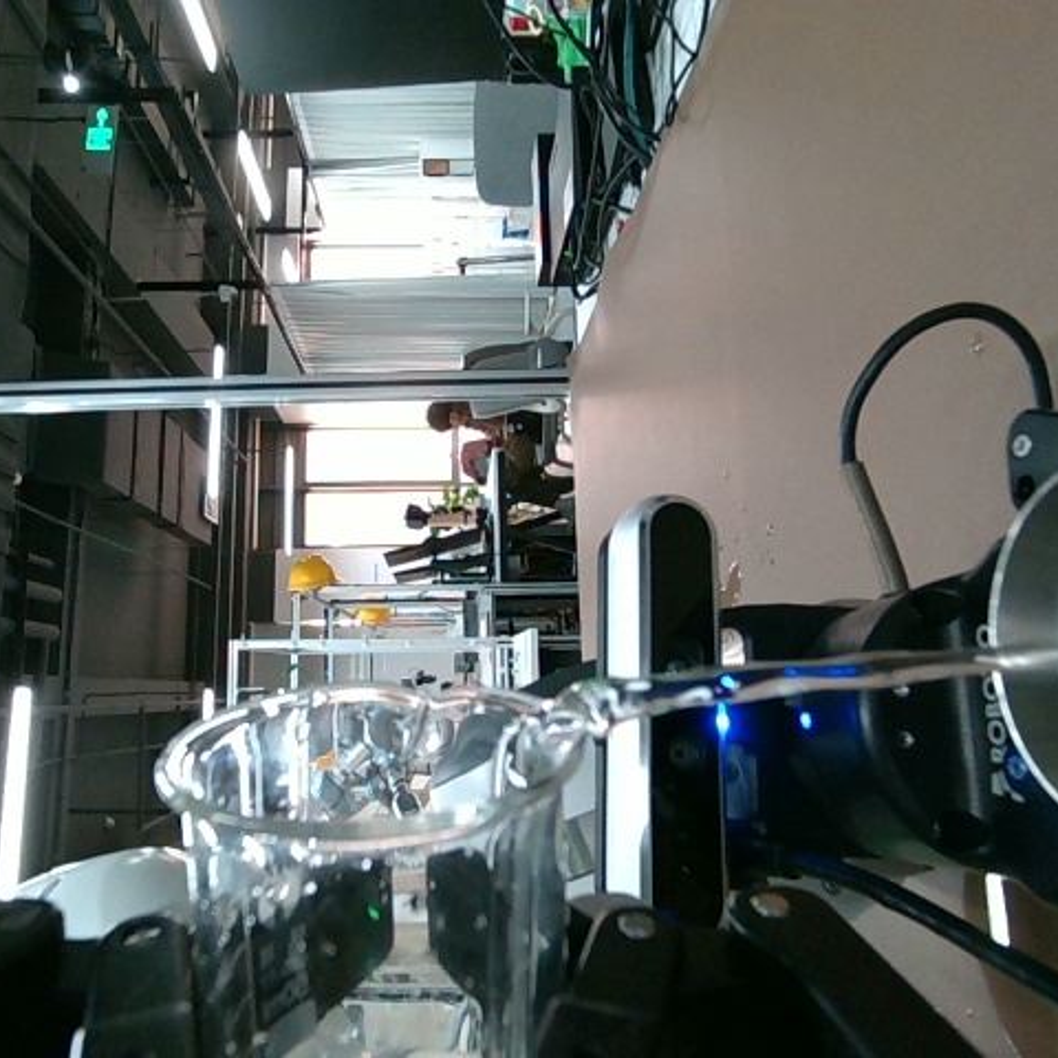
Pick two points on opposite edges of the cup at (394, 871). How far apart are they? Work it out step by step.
Real span: about 4.5 cm
Edges: (190, 871), (563, 871)
Span in the image = 563 - 190 = 373 px
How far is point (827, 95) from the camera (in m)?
0.447
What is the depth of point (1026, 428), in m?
0.228
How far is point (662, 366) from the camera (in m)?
0.795
